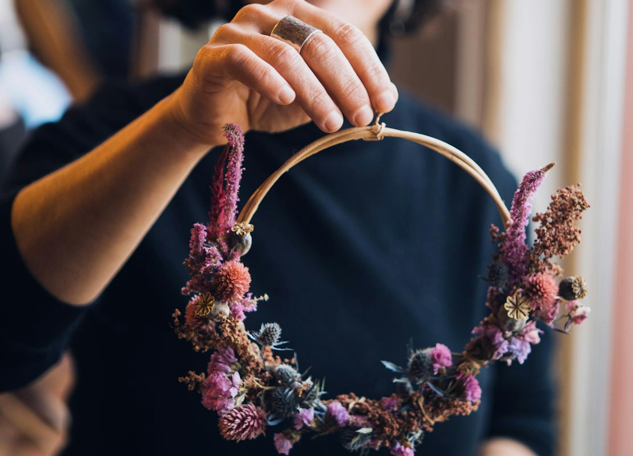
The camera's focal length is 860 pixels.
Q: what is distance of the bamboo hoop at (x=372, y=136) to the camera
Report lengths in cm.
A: 72.3 centimeters
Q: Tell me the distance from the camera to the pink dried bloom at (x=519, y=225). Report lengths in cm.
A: 72.7 centimeters
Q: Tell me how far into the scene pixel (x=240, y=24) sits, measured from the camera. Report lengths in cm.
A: 71.5 centimeters
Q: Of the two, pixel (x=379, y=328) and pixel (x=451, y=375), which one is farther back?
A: pixel (x=379, y=328)
